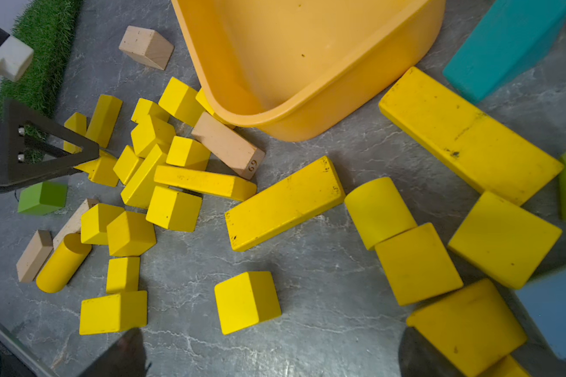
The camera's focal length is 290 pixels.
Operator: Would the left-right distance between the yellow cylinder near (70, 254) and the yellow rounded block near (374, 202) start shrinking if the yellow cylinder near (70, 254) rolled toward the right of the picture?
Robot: yes
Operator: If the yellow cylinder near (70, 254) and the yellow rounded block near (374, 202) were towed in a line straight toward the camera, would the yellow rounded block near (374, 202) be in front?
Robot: yes
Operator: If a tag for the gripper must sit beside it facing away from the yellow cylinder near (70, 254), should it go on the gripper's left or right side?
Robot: right
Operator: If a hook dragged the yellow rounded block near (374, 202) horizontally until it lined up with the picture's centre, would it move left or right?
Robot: left
